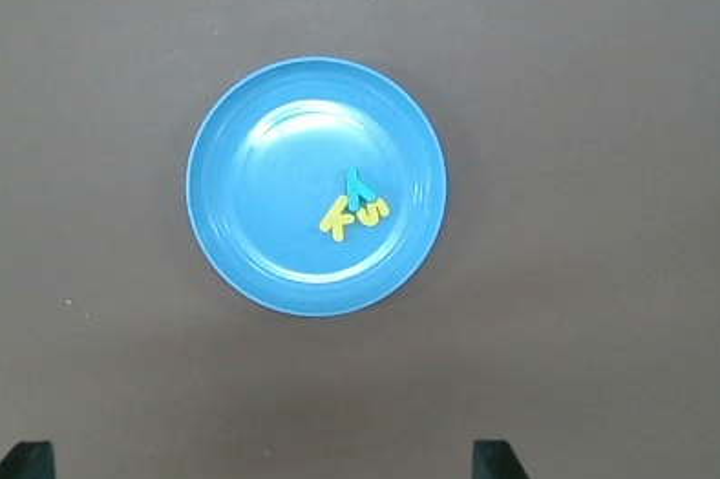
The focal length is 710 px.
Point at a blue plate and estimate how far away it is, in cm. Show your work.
Position in the image: (311, 134)
Endpoints: (316, 57), (316, 315)
Size in the image = 315 - 57 = 258 px
Real size: about 19.6 cm
Distance from the camera = focal length * real size / size in the image = 710 * 19.6 / 258 = 53.9 cm
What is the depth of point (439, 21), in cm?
55.6
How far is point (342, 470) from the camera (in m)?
0.574
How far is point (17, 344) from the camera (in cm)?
57.1
